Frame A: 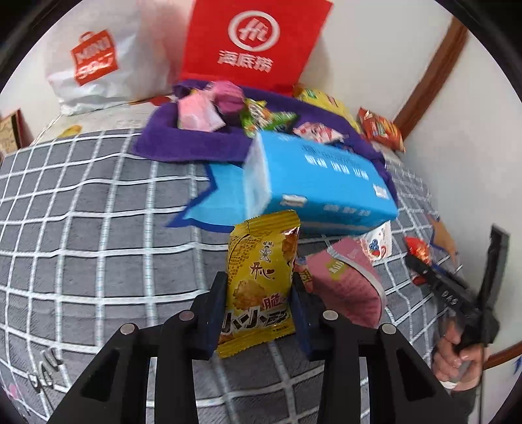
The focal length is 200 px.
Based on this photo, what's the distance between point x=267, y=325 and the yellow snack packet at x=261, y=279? 30 mm
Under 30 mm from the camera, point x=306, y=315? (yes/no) No
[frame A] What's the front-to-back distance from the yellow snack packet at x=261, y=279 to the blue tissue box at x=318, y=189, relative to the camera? 49 mm
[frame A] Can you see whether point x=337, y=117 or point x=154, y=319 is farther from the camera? Point x=337, y=117
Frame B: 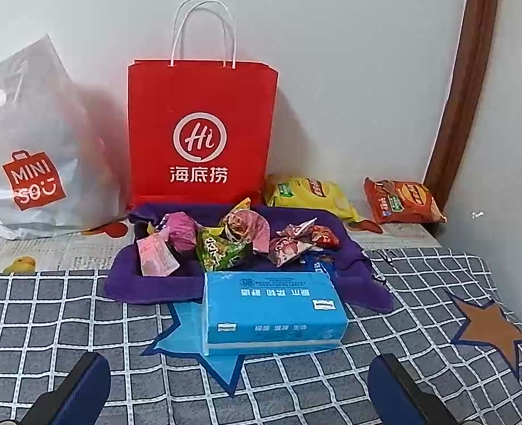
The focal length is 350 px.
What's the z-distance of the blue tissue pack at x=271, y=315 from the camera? 349 mm
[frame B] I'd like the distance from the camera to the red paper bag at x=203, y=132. 538 mm
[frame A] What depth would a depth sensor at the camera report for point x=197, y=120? 194 mm
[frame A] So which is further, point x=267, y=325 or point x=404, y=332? Point x=404, y=332
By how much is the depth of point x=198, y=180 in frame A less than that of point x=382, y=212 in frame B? 508 mm
